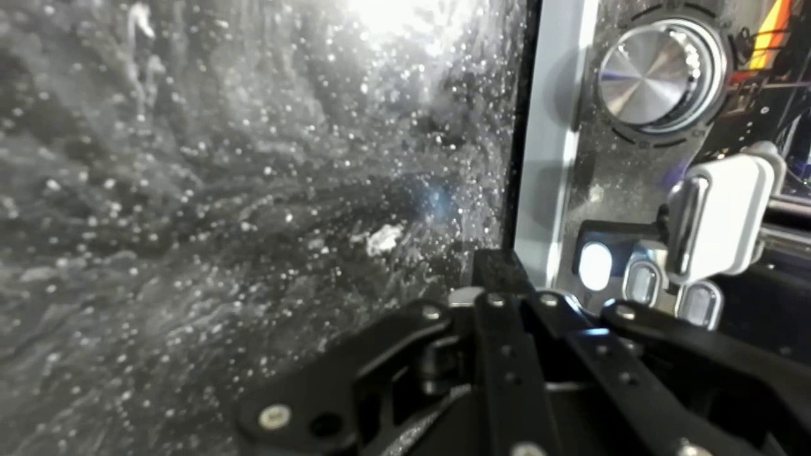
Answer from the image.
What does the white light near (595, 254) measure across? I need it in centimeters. 1.1 centimetres
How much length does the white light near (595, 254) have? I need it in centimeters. 1.7 centimetres
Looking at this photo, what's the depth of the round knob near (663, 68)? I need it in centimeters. 12.4 centimetres
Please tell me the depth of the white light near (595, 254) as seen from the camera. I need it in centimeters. 16.1 centimetres
